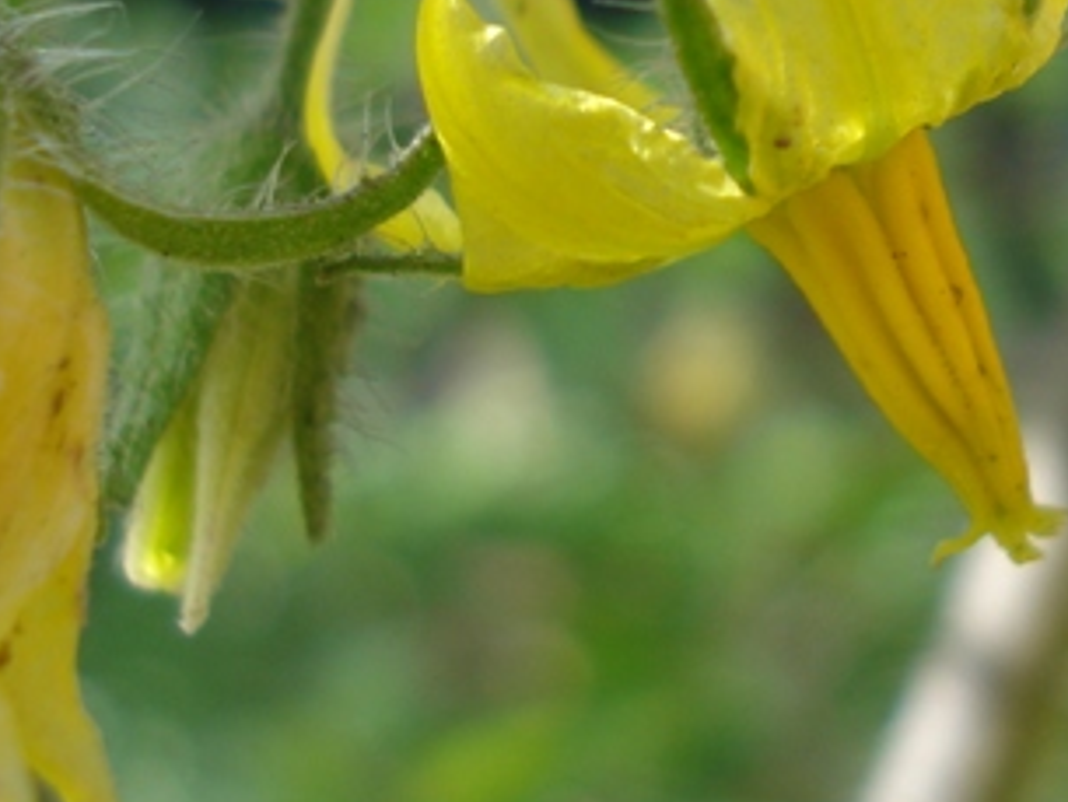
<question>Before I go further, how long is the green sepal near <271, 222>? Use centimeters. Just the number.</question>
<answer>1.1</answer>
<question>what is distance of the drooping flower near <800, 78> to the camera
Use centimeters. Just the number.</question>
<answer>11.0</answer>
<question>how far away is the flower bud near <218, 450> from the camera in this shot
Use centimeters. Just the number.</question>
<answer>11.9</answer>
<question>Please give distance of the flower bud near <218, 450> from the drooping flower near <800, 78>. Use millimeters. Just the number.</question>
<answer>25</answer>
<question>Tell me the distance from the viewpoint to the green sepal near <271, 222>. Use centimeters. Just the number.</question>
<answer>10.8</answer>
